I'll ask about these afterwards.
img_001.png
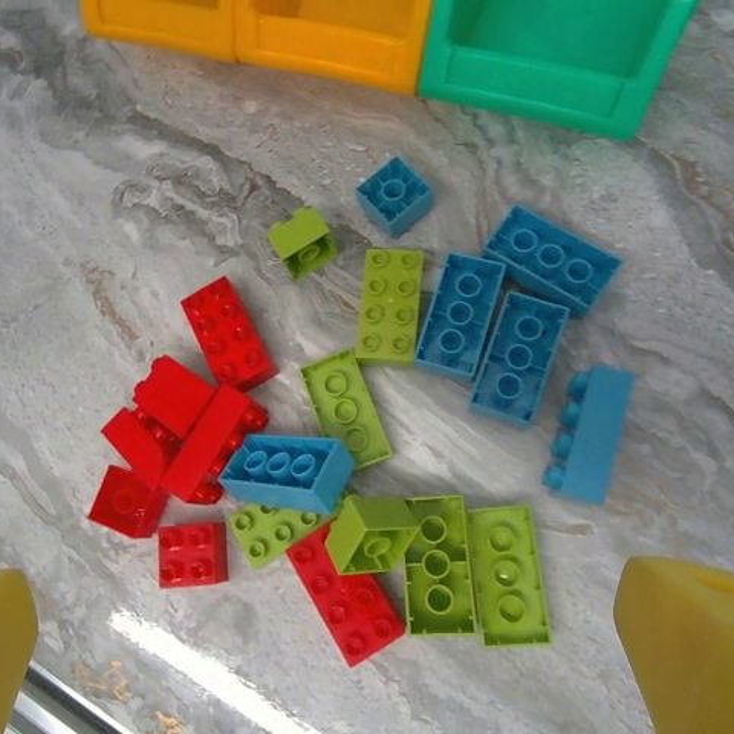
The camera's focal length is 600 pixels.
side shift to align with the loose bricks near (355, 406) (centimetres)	right: 1.9
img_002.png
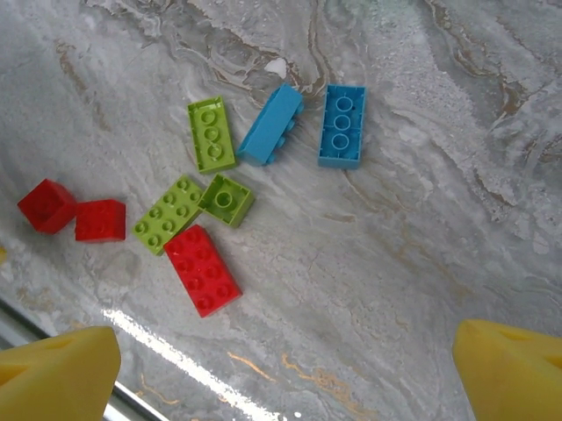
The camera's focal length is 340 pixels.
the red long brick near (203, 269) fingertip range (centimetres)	17.2
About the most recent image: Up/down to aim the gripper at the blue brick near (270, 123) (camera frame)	up
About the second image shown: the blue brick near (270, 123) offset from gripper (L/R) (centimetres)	left: 0.9
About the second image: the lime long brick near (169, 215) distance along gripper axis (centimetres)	18.0
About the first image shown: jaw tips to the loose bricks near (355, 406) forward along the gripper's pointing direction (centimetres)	21.1
